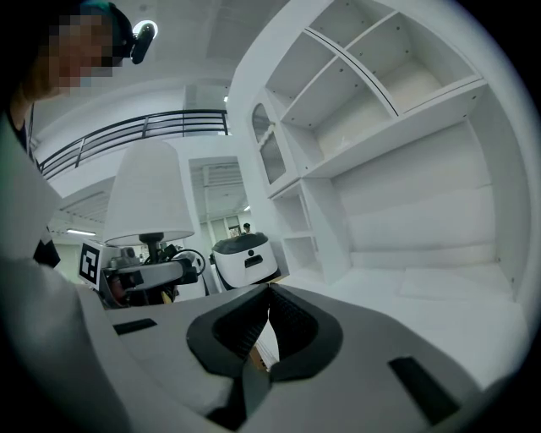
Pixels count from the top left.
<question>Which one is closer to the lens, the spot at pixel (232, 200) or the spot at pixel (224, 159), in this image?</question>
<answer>Of the spot at pixel (232, 200) and the spot at pixel (224, 159), the camera is closer to the spot at pixel (224, 159).</answer>
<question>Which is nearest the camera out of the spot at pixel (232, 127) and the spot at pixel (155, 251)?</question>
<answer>Looking at the spot at pixel (232, 127) and the spot at pixel (155, 251), the camera sits closer to the spot at pixel (155, 251).</answer>
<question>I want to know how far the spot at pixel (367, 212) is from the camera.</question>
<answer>The camera sees the spot at pixel (367, 212) at a depth of 0.53 m.</answer>
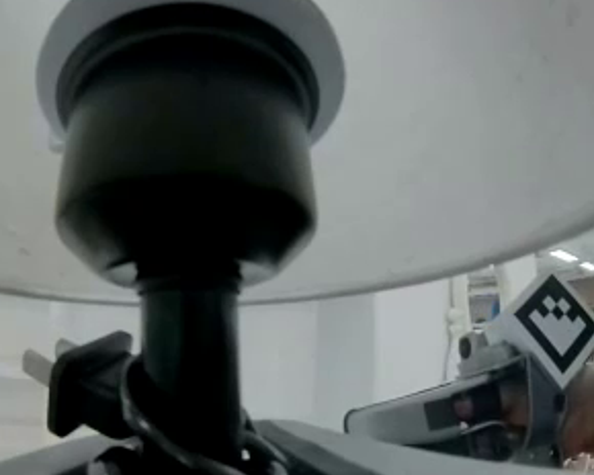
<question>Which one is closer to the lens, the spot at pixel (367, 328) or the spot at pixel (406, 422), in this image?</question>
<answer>Of the spot at pixel (367, 328) and the spot at pixel (406, 422), the camera is closer to the spot at pixel (406, 422).</answer>
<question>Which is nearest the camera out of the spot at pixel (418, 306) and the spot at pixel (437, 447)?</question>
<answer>Looking at the spot at pixel (418, 306) and the spot at pixel (437, 447), the camera sits closer to the spot at pixel (437, 447).</answer>
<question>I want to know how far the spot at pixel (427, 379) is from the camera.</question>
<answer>The camera sees the spot at pixel (427, 379) at a depth of 1.21 m.</answer>
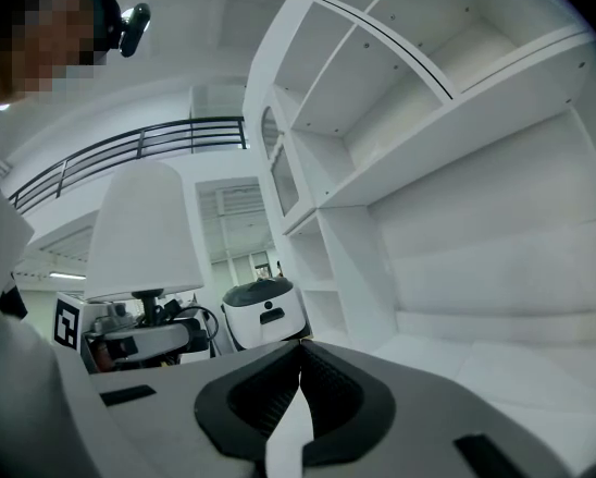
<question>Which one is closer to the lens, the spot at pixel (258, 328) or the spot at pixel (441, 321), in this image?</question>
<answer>Of the spot at pixel (258, 328) and the spot at pixel (441, 321), the camera is closer to the spot at pixel (441, 321).</answer>
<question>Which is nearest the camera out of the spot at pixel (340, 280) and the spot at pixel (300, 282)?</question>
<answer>Looking at the spot at pixel (340, 280) and the spot at pixel (300, 282), the camera sits closer to the spot at pixel (340, 280).</answer>
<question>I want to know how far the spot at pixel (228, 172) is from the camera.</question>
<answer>The camera sees the spot at pixel (228, 172) at a depth of 1.98 m.</answer>
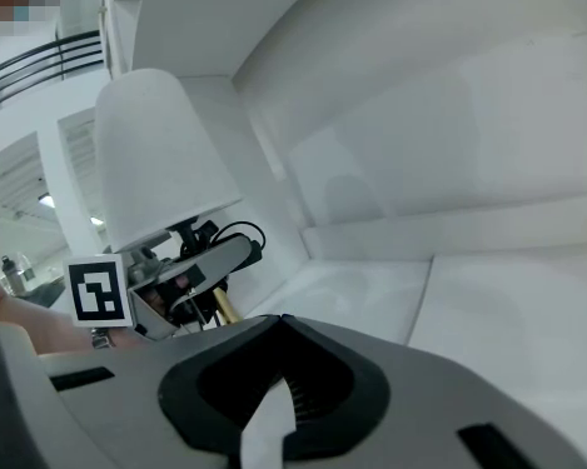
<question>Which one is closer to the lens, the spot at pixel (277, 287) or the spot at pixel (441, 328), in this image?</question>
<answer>Of the spot at pixel (277, 287) and the spot at pixel (441, 328), the camera is closer to the spot at pixel (441, 328).</answer>
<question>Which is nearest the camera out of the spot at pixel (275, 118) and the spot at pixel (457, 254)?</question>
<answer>Looking at the spot at pixel (275, 118) and the spot at pixel (457, 254), the camera sits closer to the spot at pixel (457, 254).</answer>
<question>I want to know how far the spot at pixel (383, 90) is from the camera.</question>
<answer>The camera sees the spot at pixel (383, 90) at a depth of 0.22 m.</answer>
